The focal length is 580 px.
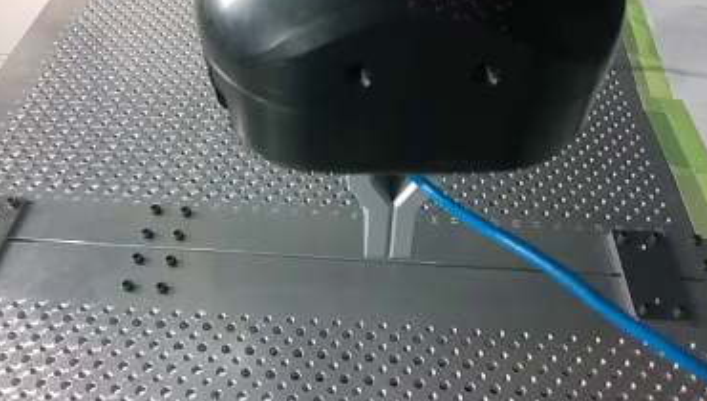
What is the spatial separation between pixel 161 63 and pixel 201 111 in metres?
0.112

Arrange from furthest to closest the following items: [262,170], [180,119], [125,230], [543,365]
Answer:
1. [180,119]
2. [262,170]
3. [125,230]
4. [543,365]

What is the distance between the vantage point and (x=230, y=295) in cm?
51.1

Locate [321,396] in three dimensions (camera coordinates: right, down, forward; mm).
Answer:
(-25, 154, 451)

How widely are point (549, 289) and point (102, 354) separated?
38.9 cm

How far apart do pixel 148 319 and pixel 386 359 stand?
20.6 cm

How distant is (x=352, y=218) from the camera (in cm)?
57.4

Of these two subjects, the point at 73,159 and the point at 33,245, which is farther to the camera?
the point at 73,159

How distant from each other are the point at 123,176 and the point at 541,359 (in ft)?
1.455

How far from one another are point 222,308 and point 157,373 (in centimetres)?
7.5

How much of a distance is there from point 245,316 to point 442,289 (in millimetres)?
176

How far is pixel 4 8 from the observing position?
32.97 inches

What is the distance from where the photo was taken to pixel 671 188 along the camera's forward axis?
612 millimetres

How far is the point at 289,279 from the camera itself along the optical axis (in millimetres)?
524

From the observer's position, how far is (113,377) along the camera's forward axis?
0.456 m

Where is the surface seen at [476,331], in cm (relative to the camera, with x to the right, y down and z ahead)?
(10.5, 11.2, 49.3)

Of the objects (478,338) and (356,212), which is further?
(356,212)

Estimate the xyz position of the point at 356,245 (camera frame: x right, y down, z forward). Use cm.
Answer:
(0.3, 4.3, 55.1)

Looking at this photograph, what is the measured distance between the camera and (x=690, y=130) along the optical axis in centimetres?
67.3

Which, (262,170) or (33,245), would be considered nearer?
(33,245)

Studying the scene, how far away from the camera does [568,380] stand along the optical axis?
46.7 cm

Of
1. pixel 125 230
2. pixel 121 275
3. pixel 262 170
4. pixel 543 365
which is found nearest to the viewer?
pixel 543 365

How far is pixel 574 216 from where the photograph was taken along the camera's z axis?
0.583 metres
